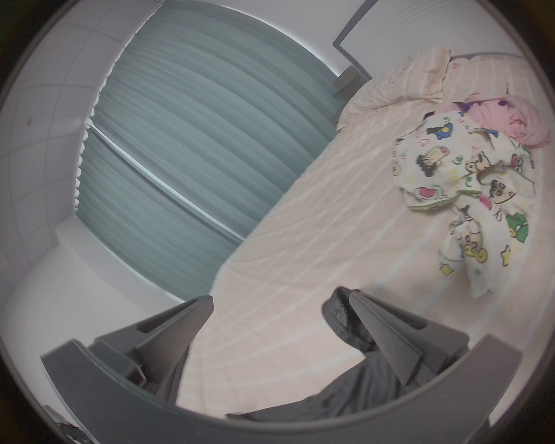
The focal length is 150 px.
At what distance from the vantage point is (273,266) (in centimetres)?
55.1

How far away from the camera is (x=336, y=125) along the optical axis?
1163mm

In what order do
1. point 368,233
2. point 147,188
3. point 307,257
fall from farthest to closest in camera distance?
point 147,188, point 307,257, point 368,233

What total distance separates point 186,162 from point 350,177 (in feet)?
4.473

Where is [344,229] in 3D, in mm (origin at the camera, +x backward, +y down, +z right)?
(-363, 17, 173)

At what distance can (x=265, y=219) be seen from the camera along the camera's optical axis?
1.041 m

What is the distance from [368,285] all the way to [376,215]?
0.159m

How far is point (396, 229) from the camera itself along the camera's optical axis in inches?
9.37

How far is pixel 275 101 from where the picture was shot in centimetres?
104.5

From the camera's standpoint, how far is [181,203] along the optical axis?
1337mm

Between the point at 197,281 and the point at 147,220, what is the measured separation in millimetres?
1021

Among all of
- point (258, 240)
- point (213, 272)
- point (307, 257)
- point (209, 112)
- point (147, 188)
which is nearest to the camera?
point (307, 257)

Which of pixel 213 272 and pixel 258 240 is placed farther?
pixel 213 272

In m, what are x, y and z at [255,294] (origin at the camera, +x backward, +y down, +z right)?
(-0.528, 0.271, -0.081)

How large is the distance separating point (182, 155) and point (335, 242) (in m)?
1.450

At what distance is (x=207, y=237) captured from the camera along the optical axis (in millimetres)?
1540

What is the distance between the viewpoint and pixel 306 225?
537mm

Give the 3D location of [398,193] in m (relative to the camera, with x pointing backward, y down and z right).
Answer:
(-0.273, -0.064, 0.270)

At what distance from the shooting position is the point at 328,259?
0.350 meters

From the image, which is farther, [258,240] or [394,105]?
[258,240]

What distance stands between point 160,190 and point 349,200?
1666 mm

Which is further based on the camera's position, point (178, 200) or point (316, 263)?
point (178, 200)

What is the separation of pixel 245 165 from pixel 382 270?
1278mm
